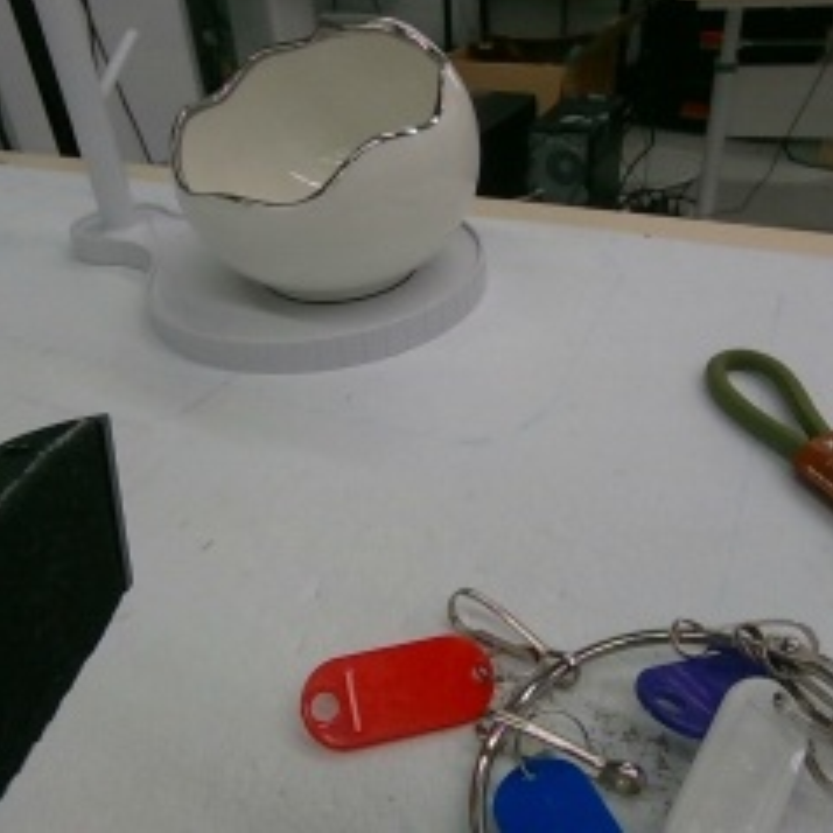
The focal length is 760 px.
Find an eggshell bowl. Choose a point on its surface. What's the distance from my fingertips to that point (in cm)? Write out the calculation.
Where the fingertips would meet: at (462, 456), depth ≈ 11.2 cm
Eggshell bowl: at (302, 141), depth ≈ 37.8 cm
Ahead = object depth - fingertip depth = 37.8 - 11.2 = 26.6 cm
Right of the fingertips ≈ -5.8 cm
Down from the fingertips ≈ -14.1 cm
Distance = sqrt(ahead^2 + right^2 + down^2) = sqrt(26.6^2 + (-5.8)^2 + (-14.1)^2) = 30.7 cm
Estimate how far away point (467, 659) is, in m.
0.189
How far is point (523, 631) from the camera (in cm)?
19.8
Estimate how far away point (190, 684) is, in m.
0.200
